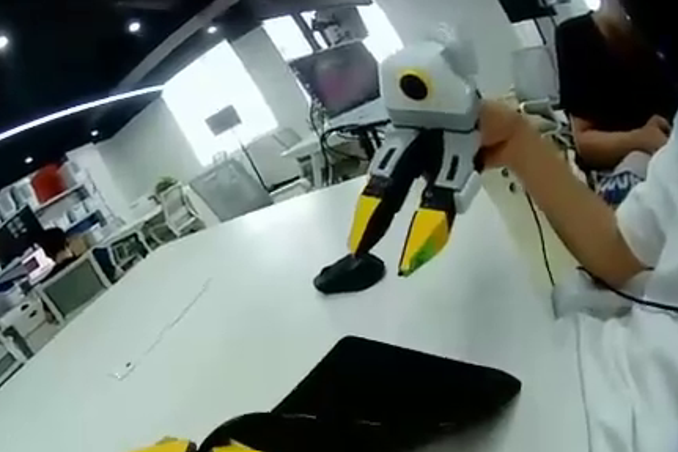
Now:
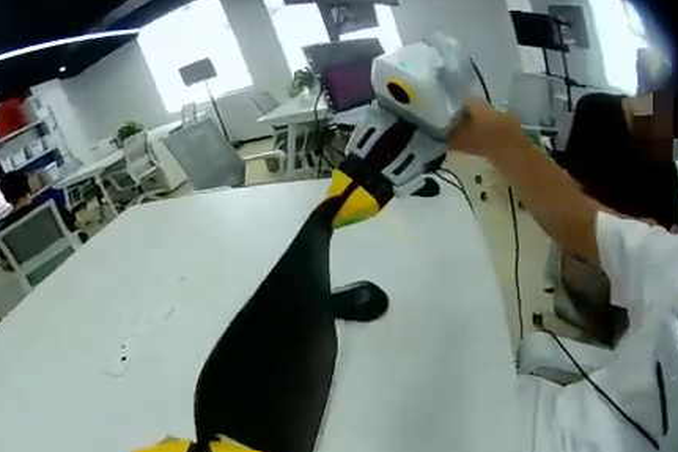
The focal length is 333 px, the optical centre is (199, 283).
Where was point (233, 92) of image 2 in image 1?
[261, 136]
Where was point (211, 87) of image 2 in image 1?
[239, 134]
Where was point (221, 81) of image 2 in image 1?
[247, 127]
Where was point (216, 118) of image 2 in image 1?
[249, 166]
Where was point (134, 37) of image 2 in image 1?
[158, 94]
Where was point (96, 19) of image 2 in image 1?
[119, 80]
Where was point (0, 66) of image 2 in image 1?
[34, 133]
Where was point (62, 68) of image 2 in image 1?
[94, 132]
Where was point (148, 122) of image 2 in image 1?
[184, 176]
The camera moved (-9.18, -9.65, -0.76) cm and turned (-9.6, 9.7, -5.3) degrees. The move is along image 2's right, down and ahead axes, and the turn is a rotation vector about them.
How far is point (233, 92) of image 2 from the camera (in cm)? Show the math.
Same point in image 1: (261, 136)
Lens distortion: too large to triangulate
Depth ≈ 453.3 cm
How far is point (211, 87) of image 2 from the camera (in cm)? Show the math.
Same point in image 1: (239, 134)
Lens distortion: too large to triangulate
Depth ≈ 465.7 cm
